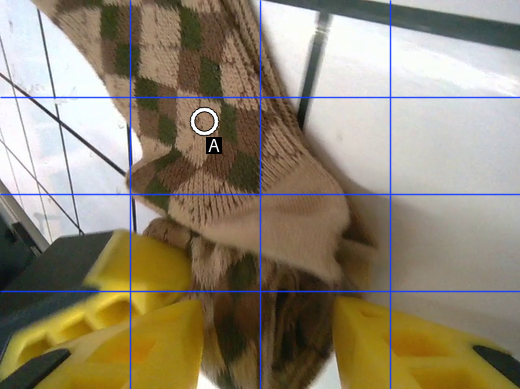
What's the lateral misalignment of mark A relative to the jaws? left by 2.1 cm
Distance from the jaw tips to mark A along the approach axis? about 4.3 cm
